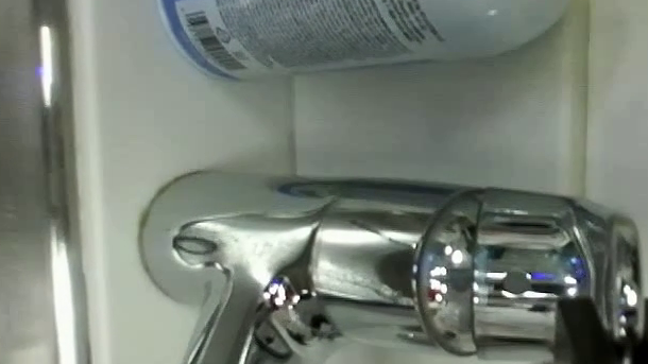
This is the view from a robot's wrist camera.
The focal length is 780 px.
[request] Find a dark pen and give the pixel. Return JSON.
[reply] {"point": null}
